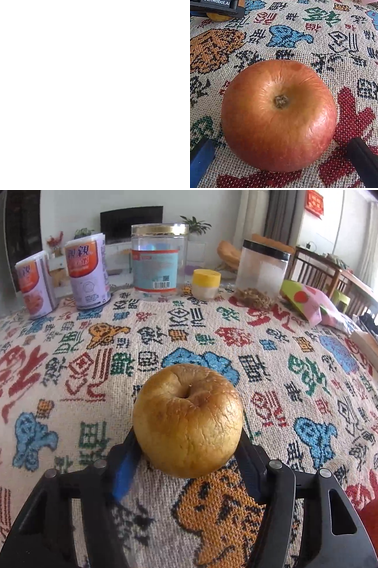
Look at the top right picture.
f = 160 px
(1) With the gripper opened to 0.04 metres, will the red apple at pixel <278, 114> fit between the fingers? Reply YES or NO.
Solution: NO
